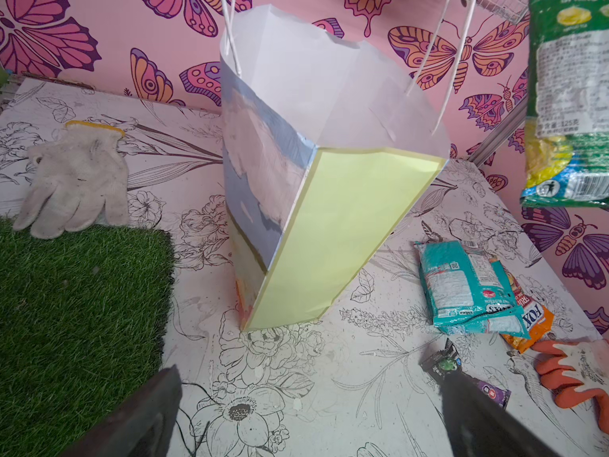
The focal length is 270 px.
Question: When the grey-white glove is spotted after the green packet at (593, 102) during a straight side-to-side glance across the photo, toward which side, left or right, is the glance moving?
A. right
B. left
Answer: B.

Question: Suppose a hand presses on the camera-view left side of the grey-white glove and shoves it sideways; will the grey-white glove go away from the gripper or toward the gripper?
A. toward the gripper
B. away from the gripper
Answer: A.

Question: Cutting the print down the middle and keeping only the left piece, would you still have most of the green packet at (593, 102)?
A. yes
B. no
Answer: B.

Question: Would the grey-white glove have a bigger row number than the green packet at (593, 102) in an image array where row 0 is the top?
A. no
B. yes
Answer: B.

